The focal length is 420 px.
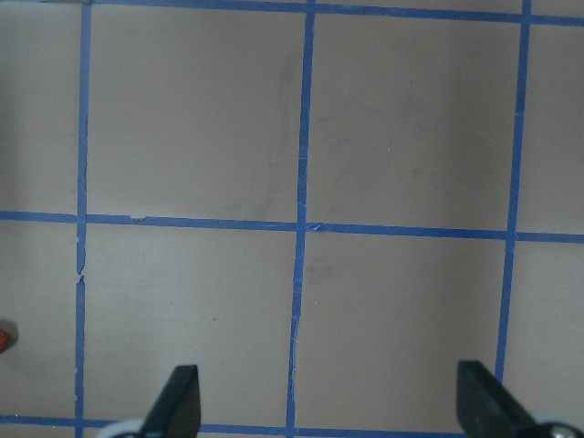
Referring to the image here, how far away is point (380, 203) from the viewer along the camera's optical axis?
18.64 inches

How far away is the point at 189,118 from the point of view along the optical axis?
465 millimetres

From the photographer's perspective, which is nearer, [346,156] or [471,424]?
[471,424]

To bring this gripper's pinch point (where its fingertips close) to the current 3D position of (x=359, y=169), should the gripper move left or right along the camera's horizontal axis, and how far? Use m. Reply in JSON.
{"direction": "right", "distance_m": 0.061}

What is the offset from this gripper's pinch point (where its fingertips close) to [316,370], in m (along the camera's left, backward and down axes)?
(-0.014, -0.325, 0.114)

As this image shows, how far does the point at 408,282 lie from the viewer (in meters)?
0.480

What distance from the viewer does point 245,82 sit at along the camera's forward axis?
0.463 m

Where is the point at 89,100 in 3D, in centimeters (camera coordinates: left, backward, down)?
(22.2, -46.3, -13.1)

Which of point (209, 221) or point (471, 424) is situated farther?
point (209, 221)

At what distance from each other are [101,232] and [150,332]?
0.411ft

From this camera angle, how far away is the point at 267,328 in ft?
1.580

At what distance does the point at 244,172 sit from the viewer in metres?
0.470

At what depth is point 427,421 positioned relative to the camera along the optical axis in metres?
0.490

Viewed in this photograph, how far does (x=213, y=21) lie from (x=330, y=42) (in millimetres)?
129

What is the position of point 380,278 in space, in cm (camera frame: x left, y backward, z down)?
(-9.8, -47.9, 6.6)

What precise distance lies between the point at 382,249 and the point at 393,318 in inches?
3.18

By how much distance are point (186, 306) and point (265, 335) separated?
0.311 ft

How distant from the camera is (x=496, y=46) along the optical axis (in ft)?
1.515

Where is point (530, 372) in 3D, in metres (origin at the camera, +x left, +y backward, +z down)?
(-0.274, -0.487, 0.176)

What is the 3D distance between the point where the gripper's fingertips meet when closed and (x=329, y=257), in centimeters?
31.8

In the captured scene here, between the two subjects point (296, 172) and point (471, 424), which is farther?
point (296, 172)

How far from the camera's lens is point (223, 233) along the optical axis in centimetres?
47.4

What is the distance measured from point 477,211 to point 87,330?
46.1 cm

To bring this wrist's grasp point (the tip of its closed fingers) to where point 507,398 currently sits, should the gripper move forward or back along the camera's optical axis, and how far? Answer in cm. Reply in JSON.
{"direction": "back", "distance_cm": 4.2}

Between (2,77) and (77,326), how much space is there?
0.287 meters
